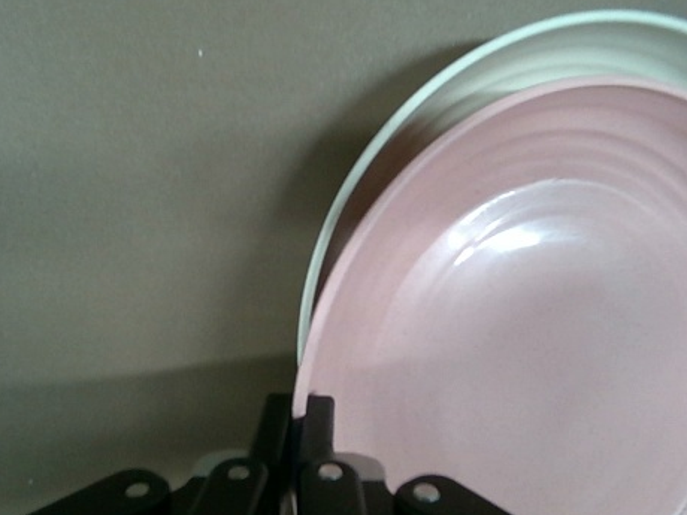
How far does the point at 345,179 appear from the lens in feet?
0.59

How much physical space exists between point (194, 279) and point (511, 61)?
0.12m

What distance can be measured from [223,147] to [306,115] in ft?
0.09

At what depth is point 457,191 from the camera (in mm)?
166

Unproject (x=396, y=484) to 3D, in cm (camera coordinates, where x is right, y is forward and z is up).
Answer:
(1.6, 18.1, -7.0)

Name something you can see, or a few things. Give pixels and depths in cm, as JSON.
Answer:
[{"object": "beige plate", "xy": [599, 29], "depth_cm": 19.3}, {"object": "pink plate", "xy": [569, 345], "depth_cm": 19.2}]

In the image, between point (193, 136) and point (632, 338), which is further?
point (632, 338)

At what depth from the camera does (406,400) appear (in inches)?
7.04

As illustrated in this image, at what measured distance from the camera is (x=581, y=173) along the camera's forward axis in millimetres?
176

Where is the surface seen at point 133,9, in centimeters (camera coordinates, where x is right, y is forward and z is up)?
(-6.1, 16.2, 7.2)

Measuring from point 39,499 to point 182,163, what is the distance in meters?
0.12

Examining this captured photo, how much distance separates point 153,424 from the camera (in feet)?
0.61

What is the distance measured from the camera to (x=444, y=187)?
163mm

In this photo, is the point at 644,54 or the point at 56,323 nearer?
the point at 56,323

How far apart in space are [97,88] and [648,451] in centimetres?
21.4

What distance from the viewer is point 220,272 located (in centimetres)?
18.3

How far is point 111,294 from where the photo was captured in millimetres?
176
